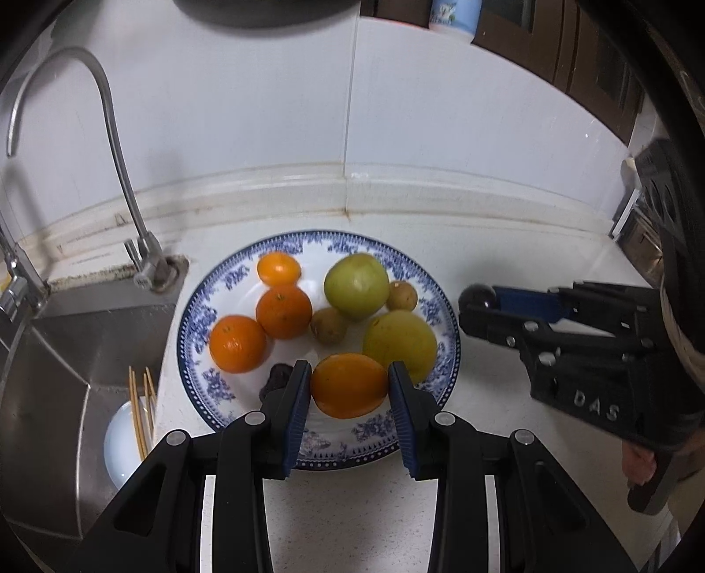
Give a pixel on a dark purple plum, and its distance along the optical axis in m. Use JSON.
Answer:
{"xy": [476, 296], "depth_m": 0.144}

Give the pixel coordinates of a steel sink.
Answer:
(48, 353)

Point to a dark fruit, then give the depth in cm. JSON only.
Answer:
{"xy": [275, 379], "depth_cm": 15.1}

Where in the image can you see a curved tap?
(118,146)

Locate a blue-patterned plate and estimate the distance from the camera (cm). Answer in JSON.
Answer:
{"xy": [228, 282], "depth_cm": 22.0}

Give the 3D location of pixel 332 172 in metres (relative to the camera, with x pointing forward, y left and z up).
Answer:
(0.297, 0.020, 0.152)

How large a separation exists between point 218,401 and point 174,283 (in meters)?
0.164

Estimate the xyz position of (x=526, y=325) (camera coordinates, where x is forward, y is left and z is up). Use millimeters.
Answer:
(106, -83, -12)

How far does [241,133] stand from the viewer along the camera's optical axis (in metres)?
0.238

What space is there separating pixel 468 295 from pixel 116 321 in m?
0.349

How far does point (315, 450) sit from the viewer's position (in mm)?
136

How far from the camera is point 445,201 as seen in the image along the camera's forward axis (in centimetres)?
33.9

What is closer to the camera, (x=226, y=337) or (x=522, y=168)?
(x=226, y=337)

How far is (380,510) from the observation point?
12.1 centimetres

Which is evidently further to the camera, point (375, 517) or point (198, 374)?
point (198, 374)

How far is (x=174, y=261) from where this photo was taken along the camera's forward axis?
0.257 meters

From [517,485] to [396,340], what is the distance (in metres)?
0.111

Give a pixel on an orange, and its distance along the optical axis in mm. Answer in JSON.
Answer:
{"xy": [349, 385], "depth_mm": 110}

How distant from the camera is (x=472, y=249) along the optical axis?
0.303 metres

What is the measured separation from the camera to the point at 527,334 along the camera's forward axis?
0.329 feet

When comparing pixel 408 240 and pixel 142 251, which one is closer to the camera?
pixel 142 251

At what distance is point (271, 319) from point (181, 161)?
23.3cm

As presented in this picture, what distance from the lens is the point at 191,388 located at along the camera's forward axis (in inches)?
5.87
